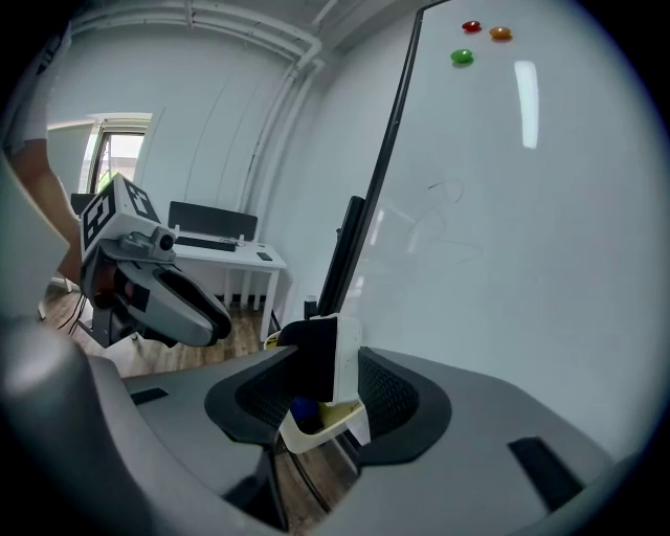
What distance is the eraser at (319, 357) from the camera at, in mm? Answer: 96 millimetres.
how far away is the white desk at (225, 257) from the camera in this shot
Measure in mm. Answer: 916 millimetres.
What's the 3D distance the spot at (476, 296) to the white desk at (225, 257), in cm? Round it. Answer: 116 centimetres.
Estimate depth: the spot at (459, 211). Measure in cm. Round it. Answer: 10 centimetres.
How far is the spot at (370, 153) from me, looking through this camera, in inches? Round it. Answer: 27 inches.
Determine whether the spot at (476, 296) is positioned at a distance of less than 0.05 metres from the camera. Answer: No.
